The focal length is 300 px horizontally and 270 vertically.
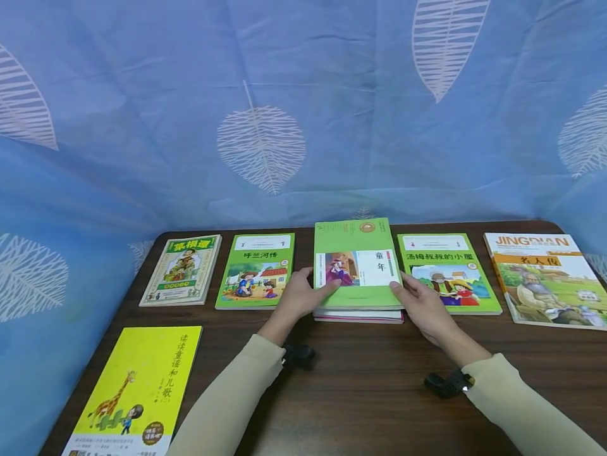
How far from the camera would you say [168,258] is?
72.7cm

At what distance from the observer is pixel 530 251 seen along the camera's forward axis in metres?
0.649

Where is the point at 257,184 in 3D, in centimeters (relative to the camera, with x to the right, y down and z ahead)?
(-9.8, -10.3, 64.1)

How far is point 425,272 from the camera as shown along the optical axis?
2.078 feet

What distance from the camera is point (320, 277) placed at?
59.7 cm

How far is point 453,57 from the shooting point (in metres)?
0.423

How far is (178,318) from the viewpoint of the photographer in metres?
0.613

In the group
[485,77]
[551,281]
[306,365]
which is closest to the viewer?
[485,77]

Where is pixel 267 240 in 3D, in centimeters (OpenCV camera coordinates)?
(-9.0, 3.5, 73.9)

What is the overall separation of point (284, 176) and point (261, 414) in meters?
0.476

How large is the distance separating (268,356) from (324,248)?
281 mm

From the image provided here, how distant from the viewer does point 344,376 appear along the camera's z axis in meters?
0.513

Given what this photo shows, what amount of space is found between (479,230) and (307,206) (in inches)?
18.32

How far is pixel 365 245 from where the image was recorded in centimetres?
64.1

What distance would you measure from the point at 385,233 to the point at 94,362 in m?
0.638

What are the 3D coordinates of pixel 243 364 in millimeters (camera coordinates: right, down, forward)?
(-85, 214, 424)

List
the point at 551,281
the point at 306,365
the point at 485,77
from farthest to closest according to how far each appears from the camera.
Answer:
1. the point at 551,281
2. the point at 306,365
3. the point at 485,77

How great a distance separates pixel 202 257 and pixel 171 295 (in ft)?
0.394

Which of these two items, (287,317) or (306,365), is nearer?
(287,317)

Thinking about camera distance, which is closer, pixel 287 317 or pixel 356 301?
pixel 287 317

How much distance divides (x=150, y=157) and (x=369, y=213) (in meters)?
0.484

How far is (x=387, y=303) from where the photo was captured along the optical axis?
550 millimetres
